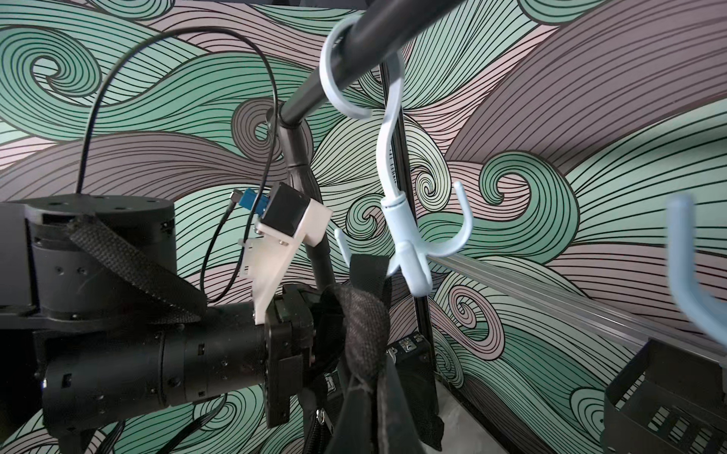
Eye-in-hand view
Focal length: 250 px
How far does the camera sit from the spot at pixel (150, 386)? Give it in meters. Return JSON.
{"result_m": 0.146}
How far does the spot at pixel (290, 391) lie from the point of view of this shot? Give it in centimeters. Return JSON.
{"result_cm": 16.4}
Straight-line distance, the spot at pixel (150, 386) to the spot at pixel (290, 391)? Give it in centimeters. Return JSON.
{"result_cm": 7.8}
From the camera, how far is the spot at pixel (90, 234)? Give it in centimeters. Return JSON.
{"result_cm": 12.2}
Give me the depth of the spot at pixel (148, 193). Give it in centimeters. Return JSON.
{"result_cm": 45.9}
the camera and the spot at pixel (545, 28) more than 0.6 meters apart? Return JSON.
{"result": false}
